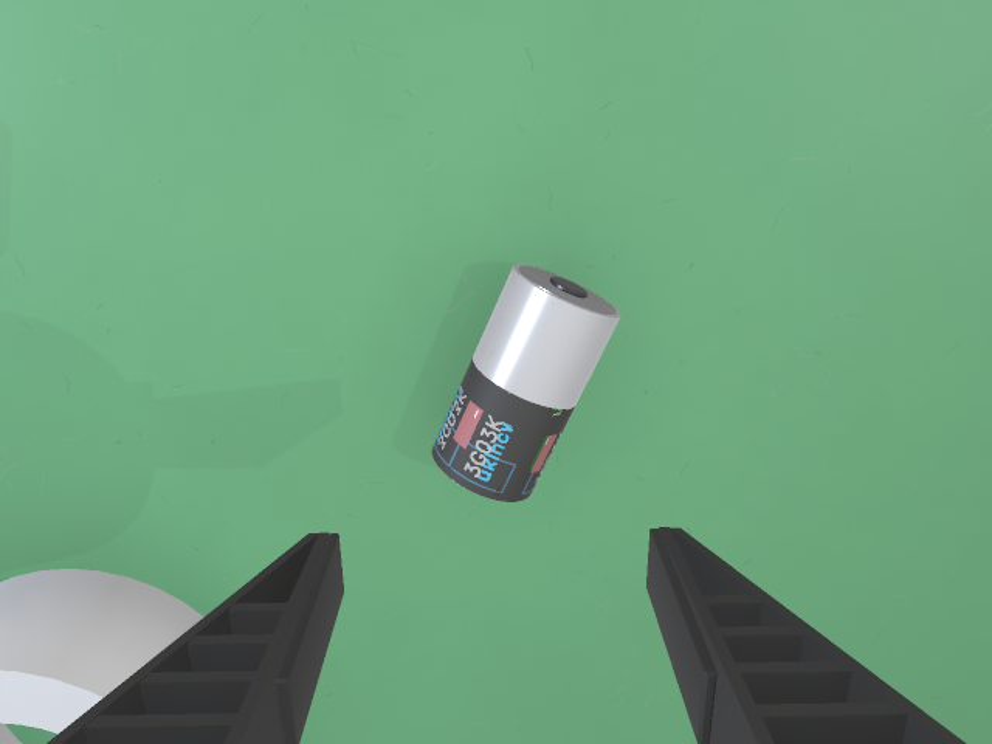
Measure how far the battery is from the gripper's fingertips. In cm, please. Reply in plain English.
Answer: Around 8.3 cm, I'd say.
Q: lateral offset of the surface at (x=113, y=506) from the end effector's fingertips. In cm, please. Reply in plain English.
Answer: Just about 12.6 cm left.
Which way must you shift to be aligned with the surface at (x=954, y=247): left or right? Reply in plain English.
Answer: Going by the photo, right.
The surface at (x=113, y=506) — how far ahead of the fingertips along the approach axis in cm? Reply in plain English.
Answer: That'd be 11.5 cm.
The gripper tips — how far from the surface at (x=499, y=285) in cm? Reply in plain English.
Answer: About 11.7 cm from the surface at (x=499, y=285).
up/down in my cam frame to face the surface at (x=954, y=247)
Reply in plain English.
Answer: Direction: up.
